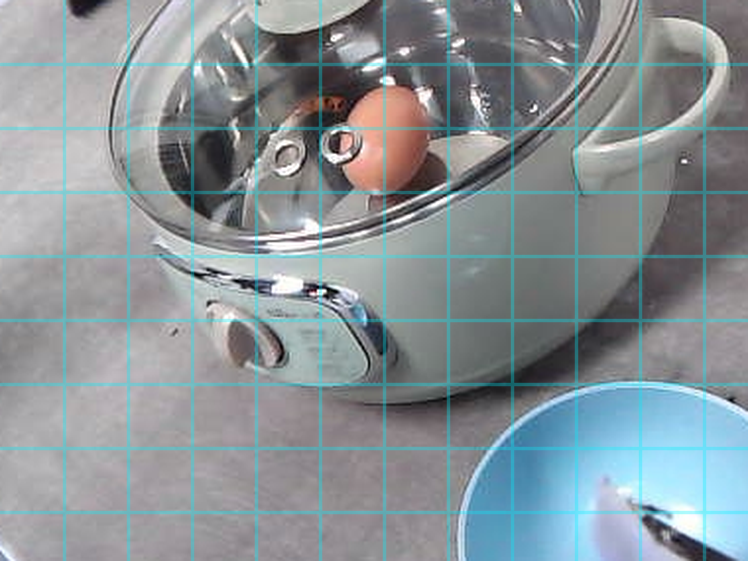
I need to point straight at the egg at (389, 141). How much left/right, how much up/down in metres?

right: 0.042, up: 0.013

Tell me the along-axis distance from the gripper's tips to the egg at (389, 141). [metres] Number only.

0.307

